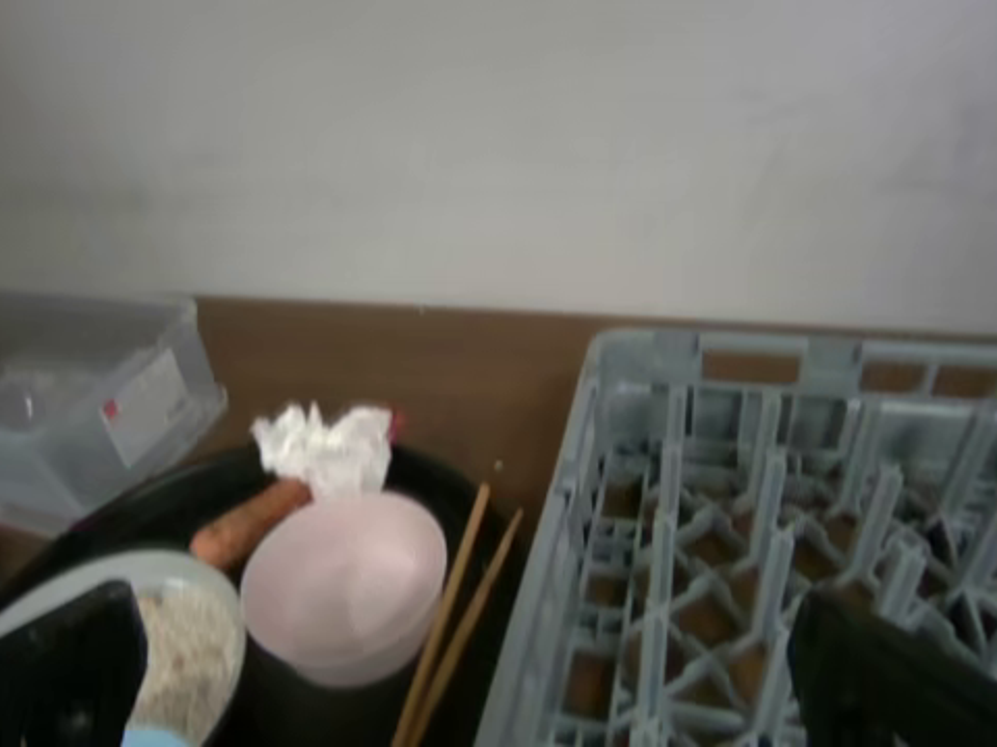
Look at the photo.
Please find the distance between the bowl at (x=345, y=569) and the gripper's fingertips. Use meters. Use a full sentence.
Answer:
The gap between the jaw tips and the bowl at (x=345, y=569) is about 0.359 metres.
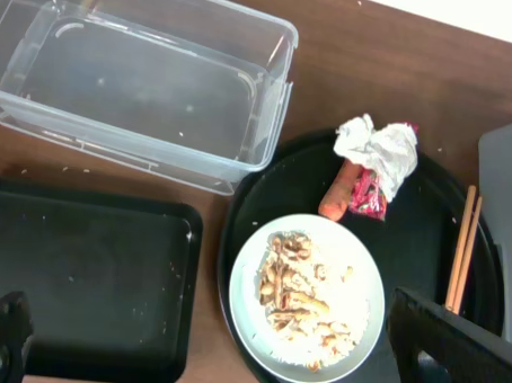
Please find the distance between the bowl at (x=341, y=246) and the gripper's fingertips. Use meters. Use a full sentence.
Answer:
The gap between the jaw tips and the bowl at (x=341, y=246) is about 0.392 metres.
